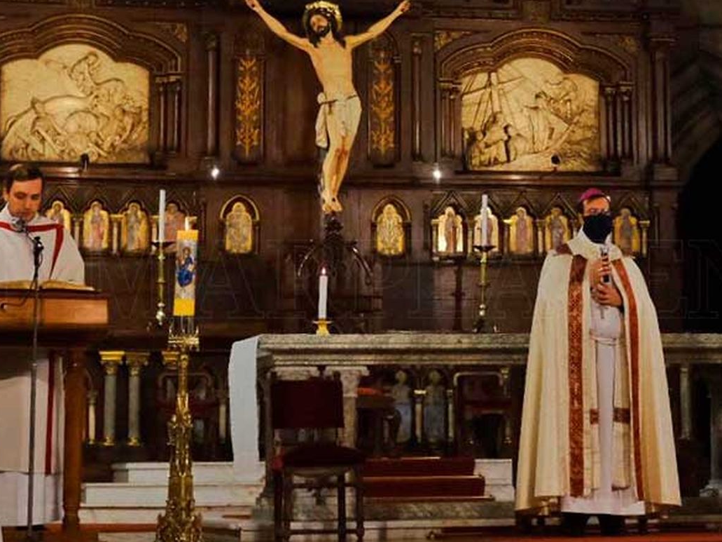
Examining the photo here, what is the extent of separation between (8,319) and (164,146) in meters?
8.50

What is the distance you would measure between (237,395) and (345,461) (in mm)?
1967

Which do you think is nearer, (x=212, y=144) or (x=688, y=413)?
(x=688, y=413)

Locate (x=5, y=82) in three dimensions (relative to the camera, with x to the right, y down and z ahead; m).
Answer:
(-3.32, -1.76, 17.28)

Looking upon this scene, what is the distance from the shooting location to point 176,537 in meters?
9.54

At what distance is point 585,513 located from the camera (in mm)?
10288

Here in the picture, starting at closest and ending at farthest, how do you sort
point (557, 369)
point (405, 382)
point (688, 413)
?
1. point (557, 369)
2. point (688, 413)
3. point (405, 382)

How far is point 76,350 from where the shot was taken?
370 inches

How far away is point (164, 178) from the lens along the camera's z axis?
1721cm

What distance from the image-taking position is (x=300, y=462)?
10147 millimetres

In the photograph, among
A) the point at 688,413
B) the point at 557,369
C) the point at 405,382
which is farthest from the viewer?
the point at 405,382

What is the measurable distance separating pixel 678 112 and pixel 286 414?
9925mm

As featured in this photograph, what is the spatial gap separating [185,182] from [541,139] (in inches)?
138

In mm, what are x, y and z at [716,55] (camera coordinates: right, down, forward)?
(3725, -2263, 19225)

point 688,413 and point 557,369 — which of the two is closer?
point 557,369

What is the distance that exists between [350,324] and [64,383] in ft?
23.6

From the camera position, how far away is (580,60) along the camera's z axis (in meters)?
18.1

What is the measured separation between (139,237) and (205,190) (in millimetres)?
758

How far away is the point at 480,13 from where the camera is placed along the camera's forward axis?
17942 millimetres

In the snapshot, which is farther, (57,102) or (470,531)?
(57,102)

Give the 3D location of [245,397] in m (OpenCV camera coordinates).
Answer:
(-0.75, 0.82, 11.97)

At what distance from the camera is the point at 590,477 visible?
1026 centimetres

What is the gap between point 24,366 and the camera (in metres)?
9.38
